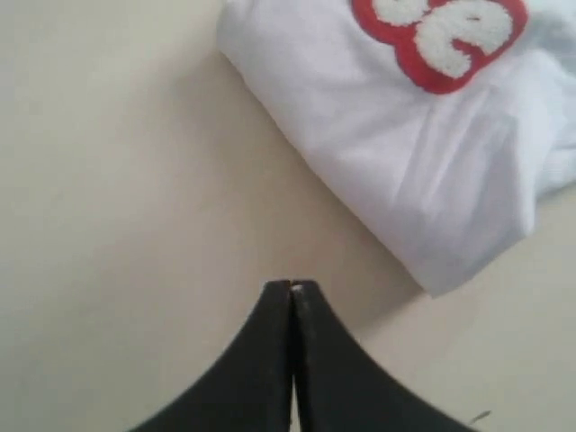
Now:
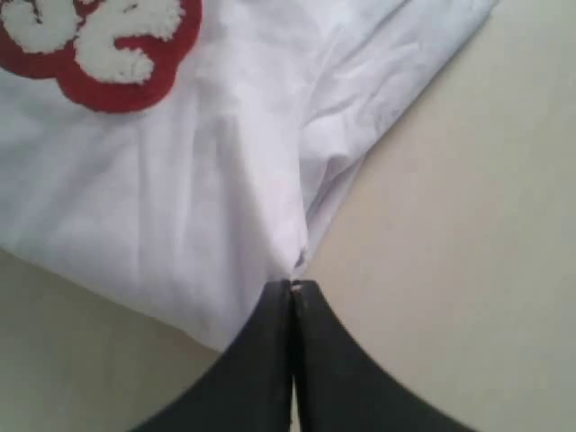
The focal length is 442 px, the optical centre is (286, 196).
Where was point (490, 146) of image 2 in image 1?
out of view
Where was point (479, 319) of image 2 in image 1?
out of view
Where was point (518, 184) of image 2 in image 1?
out of view
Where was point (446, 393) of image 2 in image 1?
[535, 394]
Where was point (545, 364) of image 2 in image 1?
out of view
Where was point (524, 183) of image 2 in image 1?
out of view
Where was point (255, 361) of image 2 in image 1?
on the gripper
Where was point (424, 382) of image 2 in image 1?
[521, 379]
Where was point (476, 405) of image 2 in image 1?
[553, 411]
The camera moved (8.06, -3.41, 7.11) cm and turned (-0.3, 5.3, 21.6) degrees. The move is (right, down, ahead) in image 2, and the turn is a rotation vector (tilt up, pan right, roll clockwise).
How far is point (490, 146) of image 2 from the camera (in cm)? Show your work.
Match in image 1: out of view, so can't triangulate
Depth ≈ 23.3 cm
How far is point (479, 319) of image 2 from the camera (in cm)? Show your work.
Match in image 1: out of view, so can't triangulate
Depth ≈ 21.6 cm
